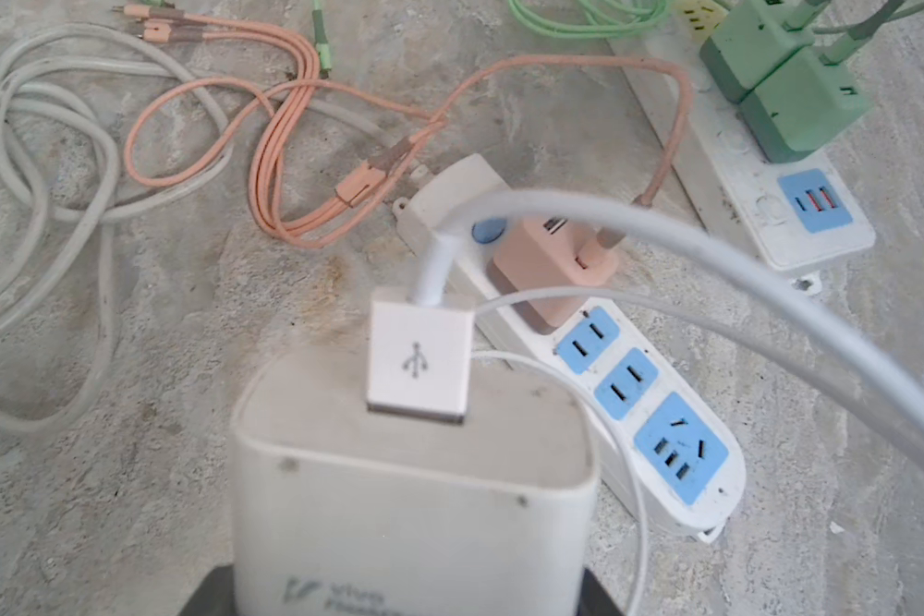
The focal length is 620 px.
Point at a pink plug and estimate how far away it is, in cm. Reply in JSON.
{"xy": [544, 264], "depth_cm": 26.6}
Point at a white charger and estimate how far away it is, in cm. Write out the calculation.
Position in the image: (410, 515)
Opposite edges: (233, 552), (585, 552)
Span in pixels = 585 - 233 = 352 px
Real span: about 4.2 cm
Depth = focal length * real span / span in pixels = 620 * 4.2 / 352 = 7.4 cm
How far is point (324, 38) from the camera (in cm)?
34.3
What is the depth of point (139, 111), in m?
0.32
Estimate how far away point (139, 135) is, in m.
0.31
